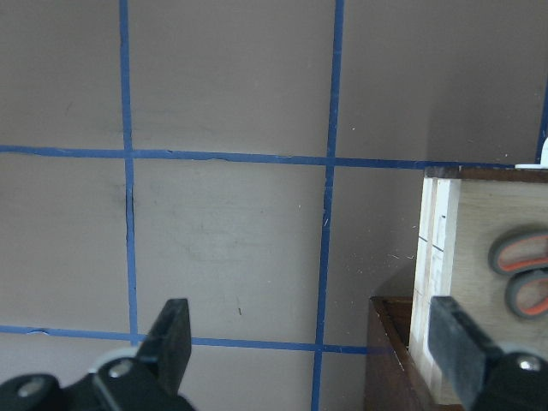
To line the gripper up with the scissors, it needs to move 19.7 cm to the right.
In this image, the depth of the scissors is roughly 35.7 cm.
